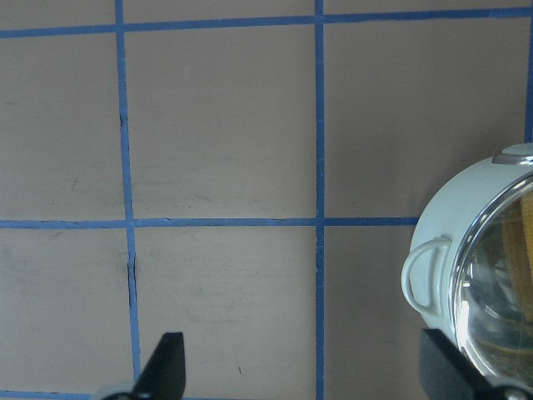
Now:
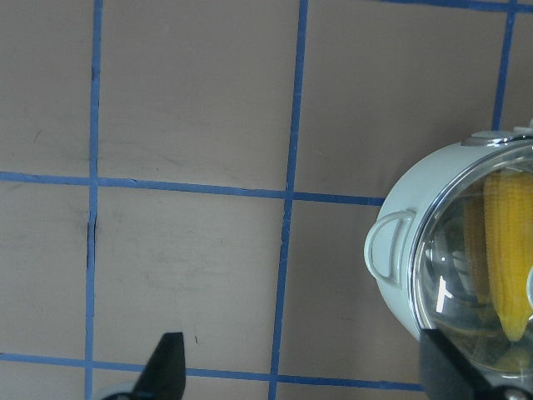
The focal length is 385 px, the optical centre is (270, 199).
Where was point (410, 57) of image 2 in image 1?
[432, 73]
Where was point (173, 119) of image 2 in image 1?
[201, 157]
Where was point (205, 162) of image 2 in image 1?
[234, 196]
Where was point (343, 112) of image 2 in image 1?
[368, 134]
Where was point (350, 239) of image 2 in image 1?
[385, 261]
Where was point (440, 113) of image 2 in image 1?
[469, 127]
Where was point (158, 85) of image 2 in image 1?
[184, 126]
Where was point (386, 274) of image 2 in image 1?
[426, 303]
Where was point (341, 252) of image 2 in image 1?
[377, 274]
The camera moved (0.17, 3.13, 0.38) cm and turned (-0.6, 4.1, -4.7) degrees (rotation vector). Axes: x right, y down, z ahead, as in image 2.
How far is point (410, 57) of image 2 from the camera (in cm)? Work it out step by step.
Same point in image 1: (432, 73)
Lens distortion: small
With the camera's turn undone = (432, 73) rotated by (0.6, -4.1, 4.7) degrees = (411, 84)
Parallax in y = 84 − 57 = 27 px
Pixels from centre = 84 − 199 = -115 px
Depth = (focal length × move down − pixels from centre × move ahead) / parallax = (385 × 3.13 − (-115) × 0.38) / 27 = (1205.05 − (-43.7)) / 27 = 1248.75 / 27 = 46.2 cm
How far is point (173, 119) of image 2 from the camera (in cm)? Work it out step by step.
Same point in image 1: (201, 157)
Lens distortion: small
With the camera's turn undone = (201, 157) rotated by (0.6, -4.1, 4.7) degrees = (176, 145)
Parallax in y = 145 − 119 = 26 px
Pixels from centre = 145 − 199 = -54 px
Depth = (focal length × move down − pixels from centre × move ahead) / parallax = (385 × 3.13 − (-54) × 0.38) / 26 = (1205.05 − (-20.52)) / 26 = 1225.57 / 26 = 47.1 cm
